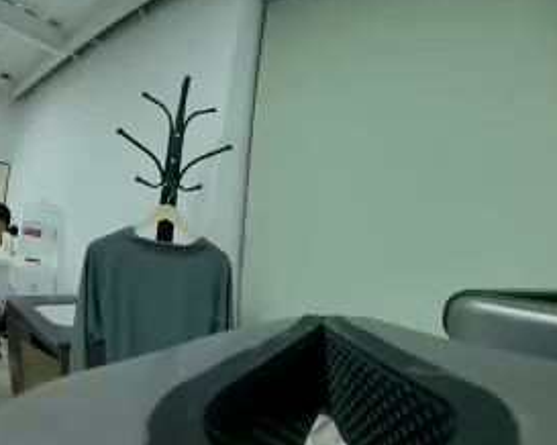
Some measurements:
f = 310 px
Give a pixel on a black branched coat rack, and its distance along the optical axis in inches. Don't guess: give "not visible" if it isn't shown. (x=180, y=123), 42 inches
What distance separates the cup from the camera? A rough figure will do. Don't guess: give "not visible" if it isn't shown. not visible
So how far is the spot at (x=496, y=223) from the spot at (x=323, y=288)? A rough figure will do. Looks like 28 inches.
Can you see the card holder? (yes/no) No.
